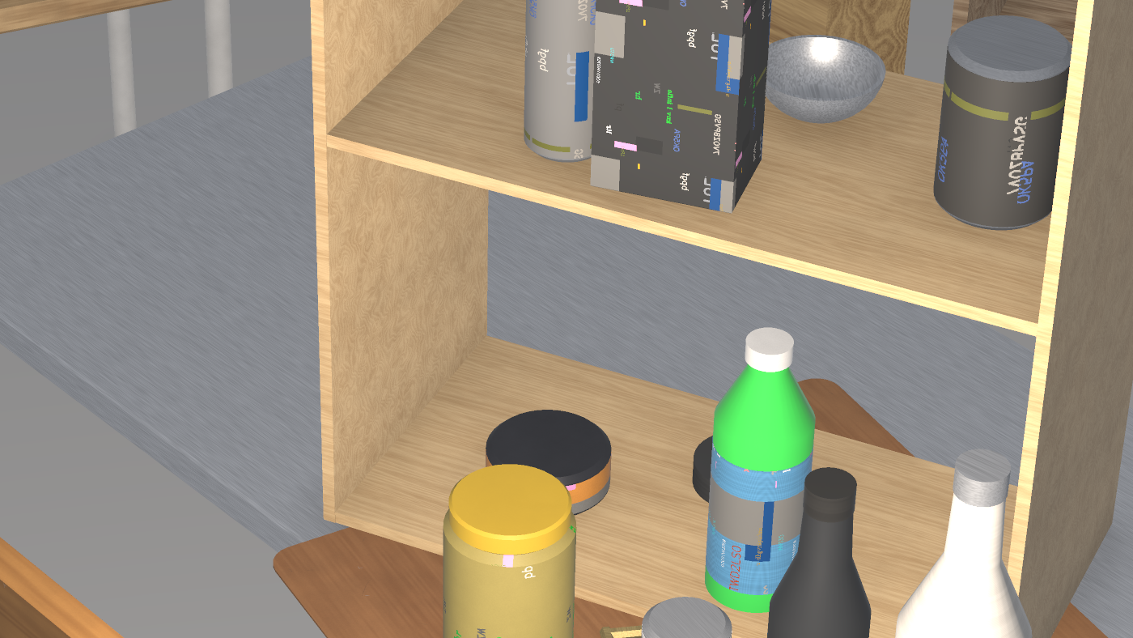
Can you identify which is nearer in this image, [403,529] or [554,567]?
[554,567]

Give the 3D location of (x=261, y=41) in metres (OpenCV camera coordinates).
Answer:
(-0.406, -0.369, 4.423)

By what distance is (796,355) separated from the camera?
7.913 feet

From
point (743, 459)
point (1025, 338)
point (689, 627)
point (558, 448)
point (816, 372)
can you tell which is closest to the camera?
point (689, 627)

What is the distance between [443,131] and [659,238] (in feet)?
1.619

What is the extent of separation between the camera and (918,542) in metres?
2.218

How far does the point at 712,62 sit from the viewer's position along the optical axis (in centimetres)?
194.4

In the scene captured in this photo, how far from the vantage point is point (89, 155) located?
2.617m

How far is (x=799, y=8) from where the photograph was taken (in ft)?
13.546

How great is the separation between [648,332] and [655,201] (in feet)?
1.419

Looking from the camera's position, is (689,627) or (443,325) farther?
(443,325)

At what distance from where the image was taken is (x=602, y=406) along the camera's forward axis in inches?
92.01

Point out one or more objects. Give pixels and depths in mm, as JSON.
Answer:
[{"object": "bowl", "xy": [822, 77], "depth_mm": 2120}, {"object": "hex key", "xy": [621, 632], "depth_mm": 2138}]

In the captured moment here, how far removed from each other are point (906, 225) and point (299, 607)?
1.581m

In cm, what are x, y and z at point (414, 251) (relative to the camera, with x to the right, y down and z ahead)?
(-10.2, -4.6, 224.2)

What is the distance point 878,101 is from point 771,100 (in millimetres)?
79

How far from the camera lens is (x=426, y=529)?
7.276 ft

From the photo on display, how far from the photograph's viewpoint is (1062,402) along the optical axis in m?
1.987
